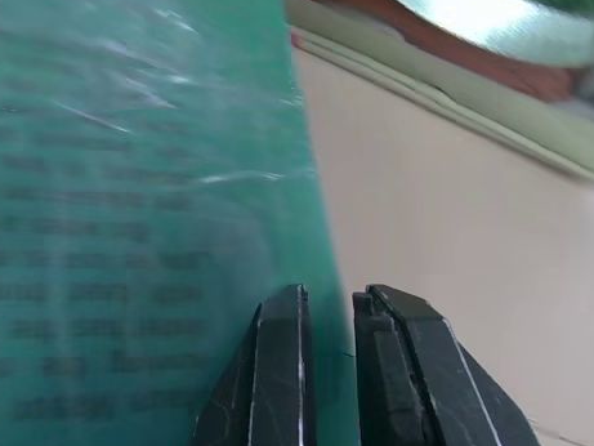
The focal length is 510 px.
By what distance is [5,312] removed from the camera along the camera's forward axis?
8.2 cm

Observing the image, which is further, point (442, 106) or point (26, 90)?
point (442, 106)

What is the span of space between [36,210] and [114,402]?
39 millimetres

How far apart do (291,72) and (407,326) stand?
0.340ft

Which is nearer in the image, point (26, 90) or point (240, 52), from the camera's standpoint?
point (26, 90)

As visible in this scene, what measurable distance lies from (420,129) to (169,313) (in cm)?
15.1

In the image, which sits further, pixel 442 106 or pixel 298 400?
pixel 442 106

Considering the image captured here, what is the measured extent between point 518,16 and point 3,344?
0.202 m

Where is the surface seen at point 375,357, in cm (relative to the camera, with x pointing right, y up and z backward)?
(1.1, -1.9, -7.1)

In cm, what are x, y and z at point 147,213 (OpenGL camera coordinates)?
(-3.1, 0.2, -10.3)

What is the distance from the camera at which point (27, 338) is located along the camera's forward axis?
3.21 inches

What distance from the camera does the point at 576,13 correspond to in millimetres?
200

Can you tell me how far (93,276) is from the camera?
0.092 meters

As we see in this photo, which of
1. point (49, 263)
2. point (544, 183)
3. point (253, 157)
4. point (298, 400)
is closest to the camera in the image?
point (298, 400)

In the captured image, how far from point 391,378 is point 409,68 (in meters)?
0.185

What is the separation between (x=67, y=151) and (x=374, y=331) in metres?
0.073

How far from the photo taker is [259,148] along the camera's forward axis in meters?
0.126

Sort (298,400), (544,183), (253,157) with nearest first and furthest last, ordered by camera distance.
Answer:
(298,400), (253,157), (544,183)

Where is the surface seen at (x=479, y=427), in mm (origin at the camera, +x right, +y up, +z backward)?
(22, -25, -60)

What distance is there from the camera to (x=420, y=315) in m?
0.078

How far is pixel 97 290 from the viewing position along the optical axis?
0.091 meters

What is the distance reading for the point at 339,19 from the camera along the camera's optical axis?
22.0 centimetres

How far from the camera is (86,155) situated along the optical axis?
105mm
